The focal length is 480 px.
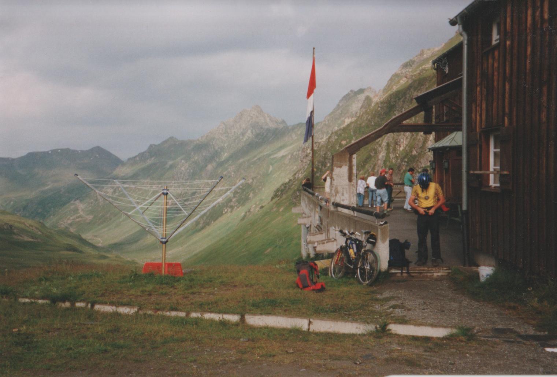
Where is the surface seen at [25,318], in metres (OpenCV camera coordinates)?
(-5.37, 2.75, 10.28)

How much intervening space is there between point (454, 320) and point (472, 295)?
210cm

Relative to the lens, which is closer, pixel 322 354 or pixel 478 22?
pixel 322 354

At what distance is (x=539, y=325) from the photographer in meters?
8.27

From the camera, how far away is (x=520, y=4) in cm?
1104

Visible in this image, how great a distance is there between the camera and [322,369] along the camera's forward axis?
6570 mm

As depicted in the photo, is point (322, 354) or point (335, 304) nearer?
point (322, 354)

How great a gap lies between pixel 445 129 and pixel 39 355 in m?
16.3

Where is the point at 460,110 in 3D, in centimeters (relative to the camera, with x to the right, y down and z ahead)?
(831, -358, 2216)

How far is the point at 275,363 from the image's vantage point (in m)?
6.93

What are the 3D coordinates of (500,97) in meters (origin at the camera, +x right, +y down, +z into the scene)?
(5.49, -2.26, 11.99)

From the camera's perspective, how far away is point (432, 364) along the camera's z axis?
6.58m

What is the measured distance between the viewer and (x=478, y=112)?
13.1 meters

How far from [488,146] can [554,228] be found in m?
3.79

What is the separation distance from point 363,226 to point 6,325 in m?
9.20

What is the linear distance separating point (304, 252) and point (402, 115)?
59.2ft

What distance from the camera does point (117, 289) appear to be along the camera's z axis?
563 inches

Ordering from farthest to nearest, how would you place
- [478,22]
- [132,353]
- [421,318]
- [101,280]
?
1. [101,280]
2. [478,22]
3. [421,318]
4. [132,353]

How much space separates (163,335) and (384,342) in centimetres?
386

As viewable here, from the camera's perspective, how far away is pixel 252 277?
16016 millimetres

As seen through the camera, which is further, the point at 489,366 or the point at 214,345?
the point at 214,345

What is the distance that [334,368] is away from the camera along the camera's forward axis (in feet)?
21.6

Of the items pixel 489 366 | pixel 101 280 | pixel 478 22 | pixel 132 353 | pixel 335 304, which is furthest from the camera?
pixel 101 280
